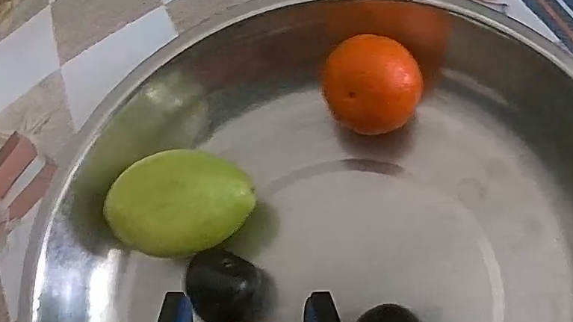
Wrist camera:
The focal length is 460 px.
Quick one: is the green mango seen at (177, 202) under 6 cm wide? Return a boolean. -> True
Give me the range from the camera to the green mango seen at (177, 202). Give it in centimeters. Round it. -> Its depth is about 15 cm.
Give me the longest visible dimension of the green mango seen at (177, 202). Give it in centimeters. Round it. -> About 5 cm.
